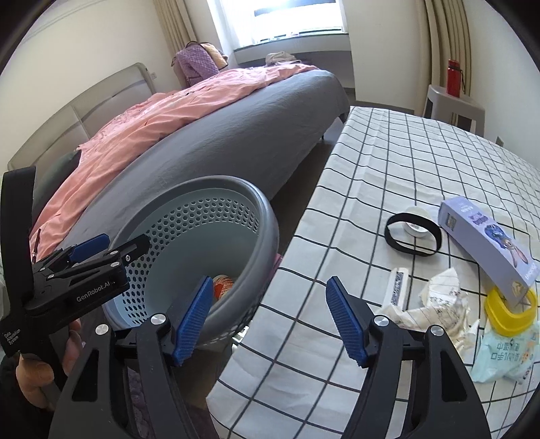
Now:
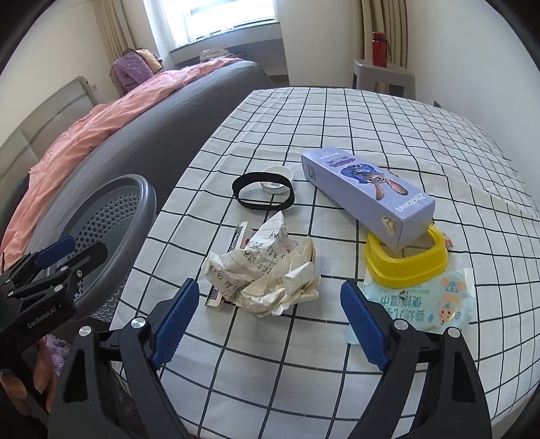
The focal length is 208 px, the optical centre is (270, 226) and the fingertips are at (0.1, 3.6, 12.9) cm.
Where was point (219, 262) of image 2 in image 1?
[408, 318]
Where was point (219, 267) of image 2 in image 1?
[410, 324]
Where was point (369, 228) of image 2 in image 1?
[497, 286]
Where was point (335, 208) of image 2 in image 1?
[464, 260]
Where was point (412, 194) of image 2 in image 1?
[530, 263]
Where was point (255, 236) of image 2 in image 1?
[431, 290]
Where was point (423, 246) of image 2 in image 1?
[527, 303]
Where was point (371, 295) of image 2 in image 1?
[489, 341]
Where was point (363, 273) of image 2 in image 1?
[484, 323]
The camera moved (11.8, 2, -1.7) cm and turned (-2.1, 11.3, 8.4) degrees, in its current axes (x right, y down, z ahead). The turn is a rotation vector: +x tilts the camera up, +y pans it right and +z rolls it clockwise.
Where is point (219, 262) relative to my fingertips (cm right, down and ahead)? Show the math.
Same point in image 1: (408, 318)
Lens distortion: too large to triangulate
Depth ≈ 14.5 cm
Right of the camera ≈ -3.7 cm
Down from the camera ≈ 2.6 cm
From the fingertips = (right, down, depth) - fingertips = (-3.7, 2.6, 14.5) - (0.1, 3.6, 12.9) = (-3.8, -1.0, 1.6) cm
Between the fingers? no
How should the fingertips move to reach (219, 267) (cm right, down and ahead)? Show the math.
Same point in image 1: (410, 324)
Lens distortion: too large to triangulate
Depth ≈ 14.2 cm
Right of the camera ≈ -3.6 cm
Down from the camera ≈ 2.9 cm
From the fingertips = (right, down, depth) - fingertips = (-3.6, 2.9, 14.2) - (0.1, 3.6, 12.9) = (-3.7, -0.7, 1.3) cm
Between the fingers? maybe
